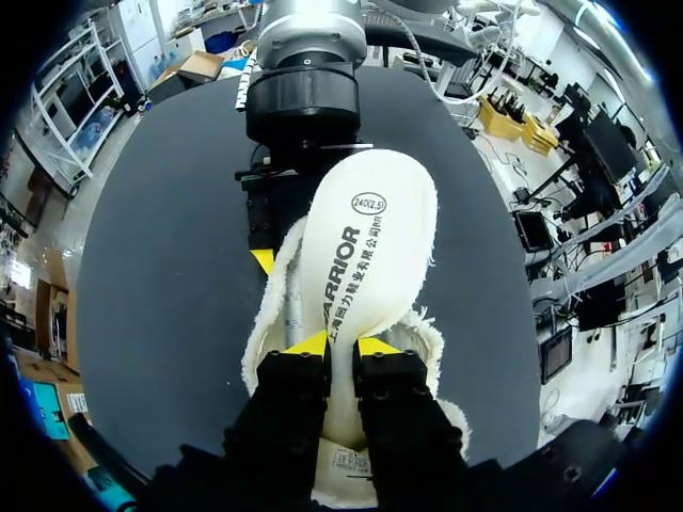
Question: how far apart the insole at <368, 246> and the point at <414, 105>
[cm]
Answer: roughly 36.4 cm

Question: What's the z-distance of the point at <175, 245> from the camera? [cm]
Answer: roughly 20.5 cm

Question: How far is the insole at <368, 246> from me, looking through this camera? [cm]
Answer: roughly 9.4 cm

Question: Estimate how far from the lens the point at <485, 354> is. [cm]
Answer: roughly 18.7 cm

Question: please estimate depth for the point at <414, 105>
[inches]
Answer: roughly 12.8 in

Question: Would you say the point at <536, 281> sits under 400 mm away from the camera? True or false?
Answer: false

